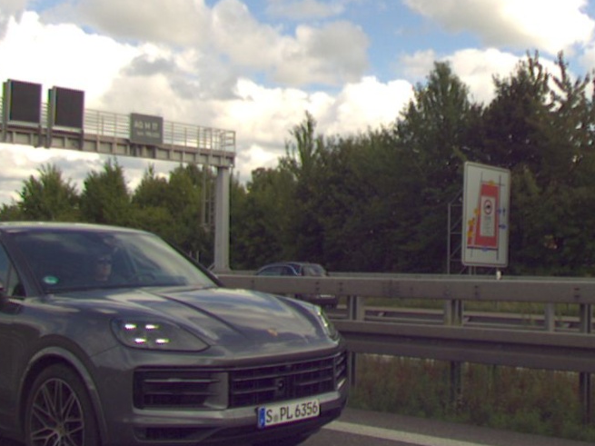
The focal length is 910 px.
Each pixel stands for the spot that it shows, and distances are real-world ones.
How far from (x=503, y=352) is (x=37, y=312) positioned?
152 inches

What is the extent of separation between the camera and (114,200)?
195 feet

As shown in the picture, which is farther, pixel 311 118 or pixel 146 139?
pixel 311 118

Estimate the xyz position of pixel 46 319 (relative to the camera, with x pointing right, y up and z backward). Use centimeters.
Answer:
(-202, -76, -748)

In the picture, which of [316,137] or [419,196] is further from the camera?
[316,137]

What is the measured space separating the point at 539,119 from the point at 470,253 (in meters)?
6.24

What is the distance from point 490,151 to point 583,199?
4.87 meters

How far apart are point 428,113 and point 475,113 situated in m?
2.38

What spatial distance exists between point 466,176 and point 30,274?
28.8 meters

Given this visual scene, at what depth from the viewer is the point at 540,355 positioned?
742 centimetres

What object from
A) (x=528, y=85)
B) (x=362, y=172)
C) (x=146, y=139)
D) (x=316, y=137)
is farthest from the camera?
(x=316, y=137)

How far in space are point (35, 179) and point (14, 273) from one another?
56.2 metres

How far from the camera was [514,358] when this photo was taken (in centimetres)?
755

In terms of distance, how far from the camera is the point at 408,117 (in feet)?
136

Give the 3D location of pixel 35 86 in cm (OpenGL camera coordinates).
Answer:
(-1008, 513, -3592)

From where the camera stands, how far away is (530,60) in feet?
124

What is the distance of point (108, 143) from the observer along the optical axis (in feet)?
128

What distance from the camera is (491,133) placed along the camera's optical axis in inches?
1476

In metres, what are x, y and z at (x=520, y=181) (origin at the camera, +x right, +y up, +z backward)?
(8.90, 1.62, -35.49)

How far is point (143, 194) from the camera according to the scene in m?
62.6

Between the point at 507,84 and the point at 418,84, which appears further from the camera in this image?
the point at 418,84

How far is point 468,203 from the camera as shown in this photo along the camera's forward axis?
37743 mm

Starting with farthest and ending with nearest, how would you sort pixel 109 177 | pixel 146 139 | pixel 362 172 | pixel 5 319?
1. pixel 109 177
2. pixel 362 172
3. pixel 146 139
4. pixel 5 319
